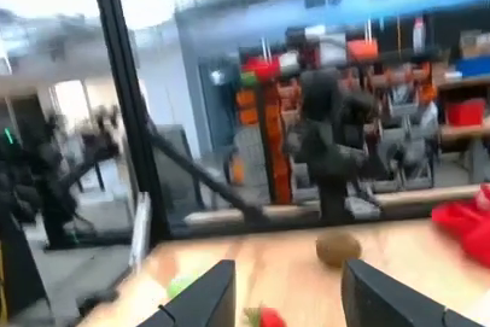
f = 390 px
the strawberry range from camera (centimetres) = 43
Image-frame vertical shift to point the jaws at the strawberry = down
